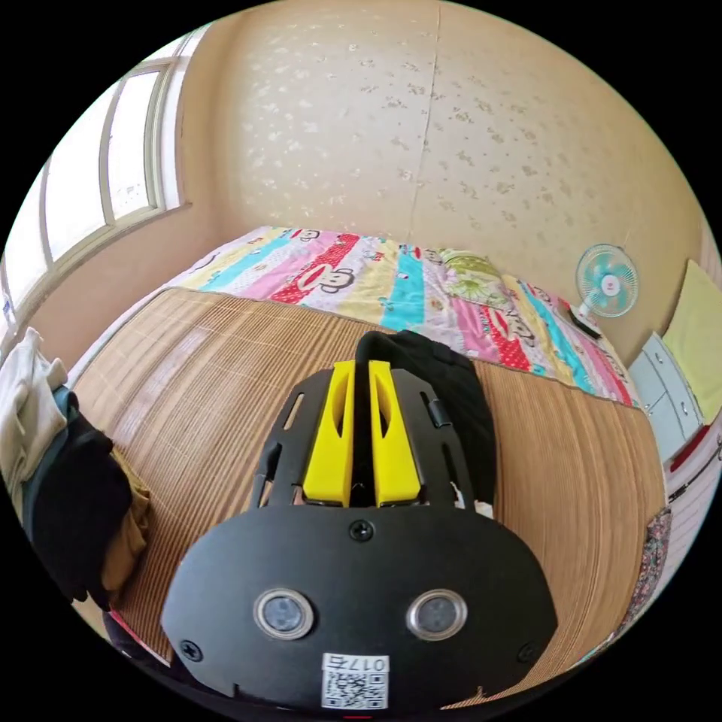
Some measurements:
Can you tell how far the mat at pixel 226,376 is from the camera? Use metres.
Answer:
Estimated at 0.310 metres.
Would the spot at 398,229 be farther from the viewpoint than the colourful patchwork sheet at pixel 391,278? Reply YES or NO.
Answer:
YES.
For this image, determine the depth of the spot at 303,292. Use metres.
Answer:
Roughly 0.526 metres.
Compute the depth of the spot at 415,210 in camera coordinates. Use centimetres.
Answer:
87.3 centimetres from the camera.
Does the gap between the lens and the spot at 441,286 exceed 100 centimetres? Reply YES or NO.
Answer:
NO.
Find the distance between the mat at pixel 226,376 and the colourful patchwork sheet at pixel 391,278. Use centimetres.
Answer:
Just about 57.9 centimetres.
